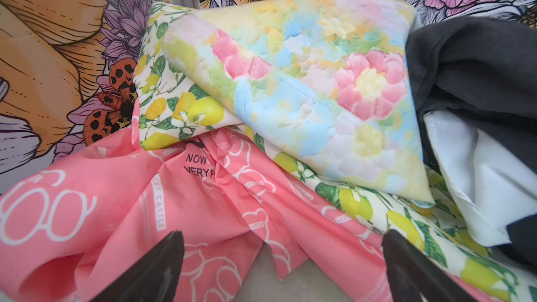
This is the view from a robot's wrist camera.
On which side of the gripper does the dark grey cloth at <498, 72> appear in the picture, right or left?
Right
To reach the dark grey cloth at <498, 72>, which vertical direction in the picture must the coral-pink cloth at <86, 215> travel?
Up
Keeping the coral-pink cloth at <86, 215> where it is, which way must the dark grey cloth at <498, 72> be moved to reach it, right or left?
Left
